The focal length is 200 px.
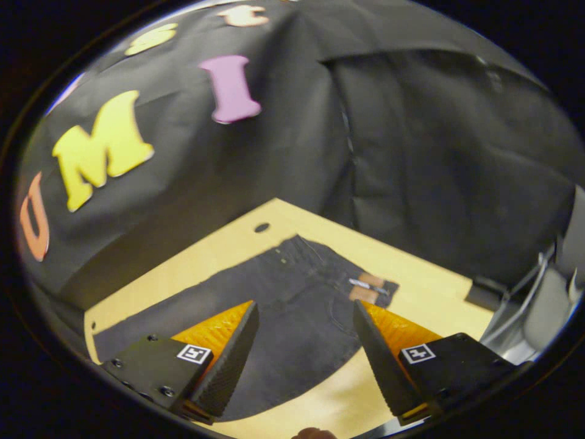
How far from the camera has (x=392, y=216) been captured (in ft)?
2.827

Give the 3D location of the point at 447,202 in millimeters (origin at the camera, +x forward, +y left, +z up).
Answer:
(625, -648, 86)

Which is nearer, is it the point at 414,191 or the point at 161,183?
the point at 161,183

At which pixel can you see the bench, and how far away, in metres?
[432, 292], 0.257 metres

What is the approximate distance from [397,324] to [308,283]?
27.1 centimetres

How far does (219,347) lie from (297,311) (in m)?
0.250

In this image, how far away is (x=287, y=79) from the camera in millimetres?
561

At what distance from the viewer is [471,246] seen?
599 mm

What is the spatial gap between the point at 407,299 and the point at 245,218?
598 millimetres

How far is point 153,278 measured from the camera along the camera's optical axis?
1.666ft

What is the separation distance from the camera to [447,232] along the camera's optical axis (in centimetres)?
67.1

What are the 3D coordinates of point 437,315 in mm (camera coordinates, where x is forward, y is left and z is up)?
(215, -236, -179)

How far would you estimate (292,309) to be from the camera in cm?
30.2

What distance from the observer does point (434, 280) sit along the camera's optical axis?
278mm

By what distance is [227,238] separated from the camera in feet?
2.000

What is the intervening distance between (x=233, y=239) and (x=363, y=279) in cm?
42.0

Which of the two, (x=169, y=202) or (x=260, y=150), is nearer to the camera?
(x=169, y=202)

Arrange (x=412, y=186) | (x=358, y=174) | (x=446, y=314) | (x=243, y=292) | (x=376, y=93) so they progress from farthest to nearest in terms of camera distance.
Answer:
1. (x=358, y=174)
2. (x=412, y=186)
3. (x=376, y=93)
4. (x=243, y=292)
5. (x=446, y=314)
